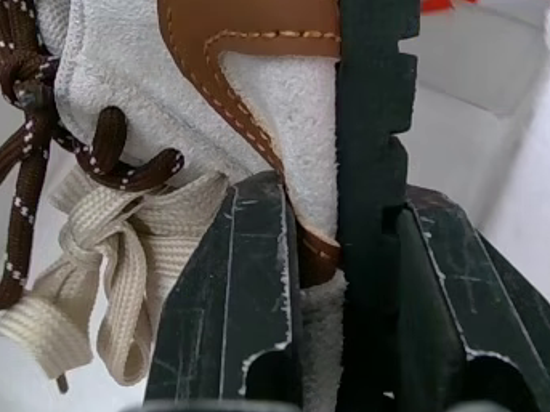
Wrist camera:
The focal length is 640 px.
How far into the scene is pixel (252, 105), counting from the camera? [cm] I'd estimate 9.4 centimetres.
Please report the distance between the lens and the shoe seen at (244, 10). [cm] Looks like 8.6 centimetres.
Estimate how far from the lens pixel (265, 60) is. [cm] Close to 8.8 centimetres.
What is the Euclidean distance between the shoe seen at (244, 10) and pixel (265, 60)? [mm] That's roughly 7 millimetres.
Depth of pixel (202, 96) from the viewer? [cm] Depth: 10.0 centimetres.
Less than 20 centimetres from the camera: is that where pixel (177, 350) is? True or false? True
